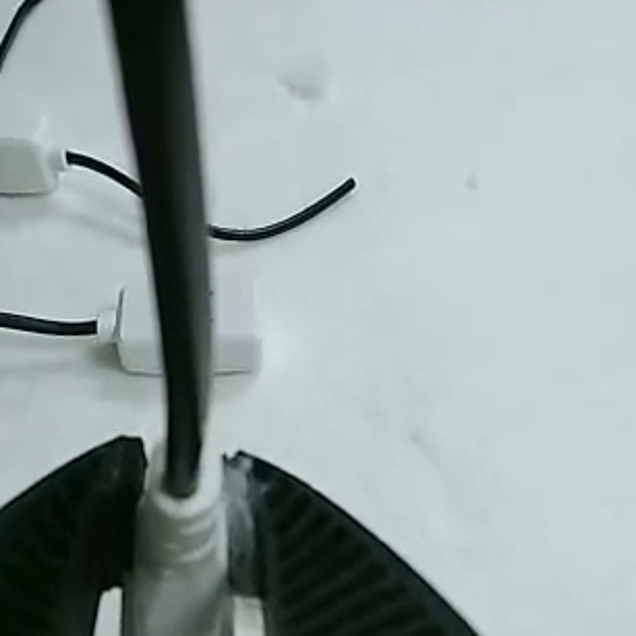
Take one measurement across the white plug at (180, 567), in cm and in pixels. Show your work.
Real size ≈ 1.2 cm
Edges: (133, 565), (228, 570)
Size in the image = √((228 - 133)² + (570 - 565)²) = 95 px
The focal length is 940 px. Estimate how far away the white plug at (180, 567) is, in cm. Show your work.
Depth = focal length · real size / size in the image = 940 · 1.2 / 95 = 11.9 cm
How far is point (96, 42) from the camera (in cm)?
44.2
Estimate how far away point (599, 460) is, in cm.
29.0
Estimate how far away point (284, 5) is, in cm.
45.3
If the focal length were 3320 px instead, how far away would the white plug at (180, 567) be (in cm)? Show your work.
Depth = focal length · real size / size in the image = 3320 · 1.2 / 95 = 41.9 cm
